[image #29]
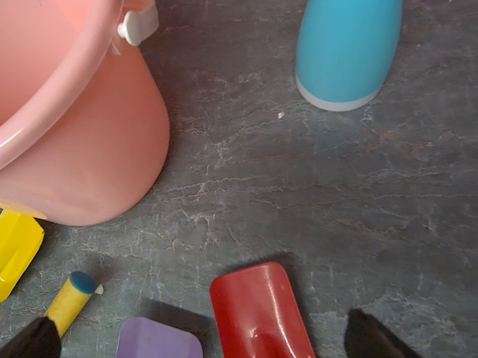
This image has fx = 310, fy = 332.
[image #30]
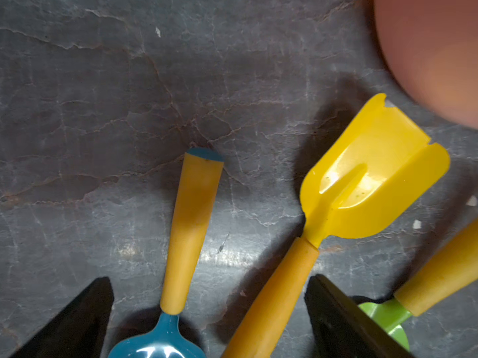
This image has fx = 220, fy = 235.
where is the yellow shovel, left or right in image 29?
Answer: Left
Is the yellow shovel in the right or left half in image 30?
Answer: Right
